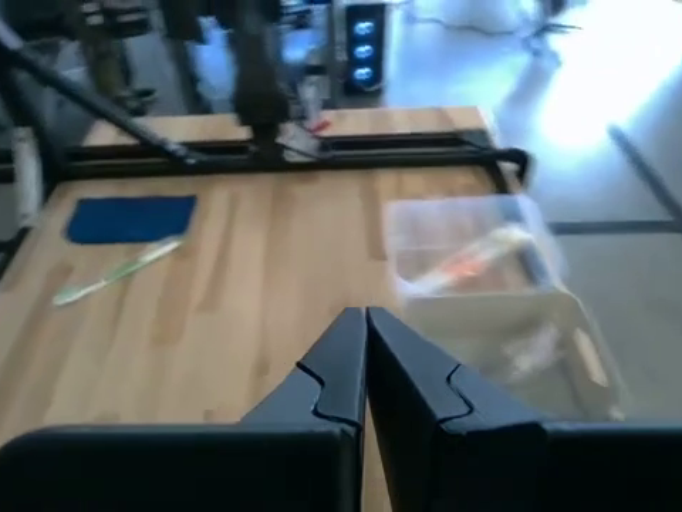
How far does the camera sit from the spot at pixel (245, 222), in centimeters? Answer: About 69.8 cm.
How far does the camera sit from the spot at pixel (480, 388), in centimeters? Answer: About 6.8 cm.
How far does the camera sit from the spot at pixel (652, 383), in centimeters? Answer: About 141.0 cm.
